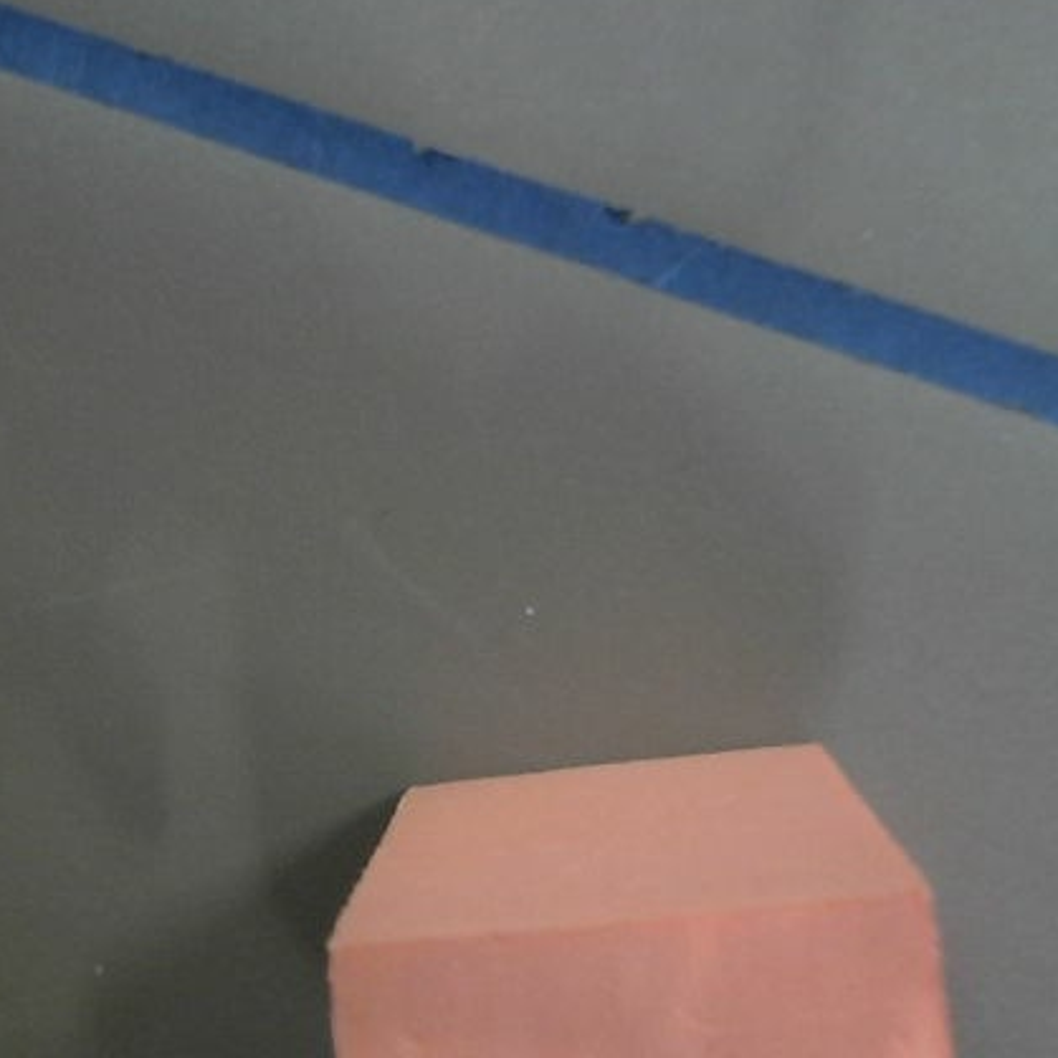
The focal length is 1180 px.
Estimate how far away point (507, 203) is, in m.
0.177
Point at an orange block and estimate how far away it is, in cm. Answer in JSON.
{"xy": [709, 904], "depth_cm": 11.8}
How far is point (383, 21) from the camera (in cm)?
17.8
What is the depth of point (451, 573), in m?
0.178
